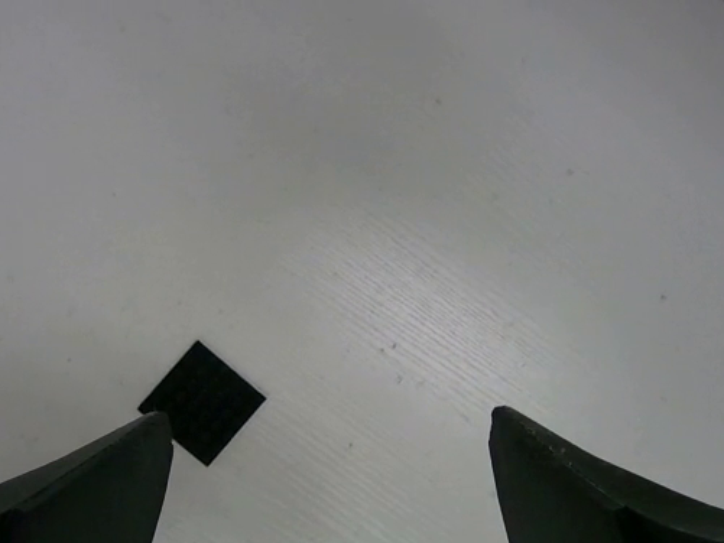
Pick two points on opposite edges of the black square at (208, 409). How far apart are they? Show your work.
Actual span: about 4.7 cm
Edges: (167, 374), (236, 433)
Span in the image = sqrt((236 - 167)^2 + (433 - 374)^2) = 91 px
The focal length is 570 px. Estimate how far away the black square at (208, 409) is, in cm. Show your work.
Distance = focal length * actual span / span in the image = 570 * 4.7 / 91 = 29.4 cm
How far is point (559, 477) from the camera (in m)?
0.099
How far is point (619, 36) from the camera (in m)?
0.331
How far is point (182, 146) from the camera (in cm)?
29.8
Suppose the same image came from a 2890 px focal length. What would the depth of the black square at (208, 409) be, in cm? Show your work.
Distance = focal length * actual span / span in the image = 2890 * 4.7 / 91 = 149.3 cm
